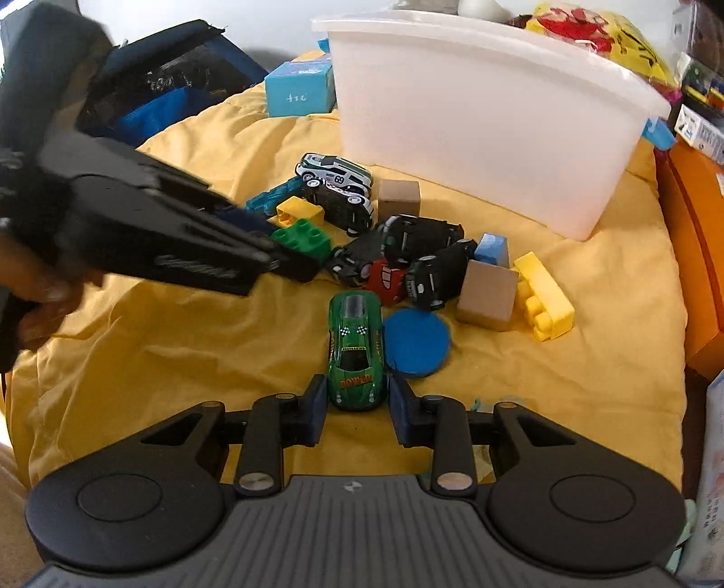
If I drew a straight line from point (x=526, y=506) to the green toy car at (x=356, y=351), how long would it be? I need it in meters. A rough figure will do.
0.10 m
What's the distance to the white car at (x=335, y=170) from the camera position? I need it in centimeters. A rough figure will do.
24 cm
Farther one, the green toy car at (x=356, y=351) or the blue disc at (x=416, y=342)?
The blue disc
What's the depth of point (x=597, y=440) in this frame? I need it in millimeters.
133 mm
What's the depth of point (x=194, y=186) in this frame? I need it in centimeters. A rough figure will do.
17 cm
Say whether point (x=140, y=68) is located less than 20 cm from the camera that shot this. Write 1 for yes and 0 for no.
0
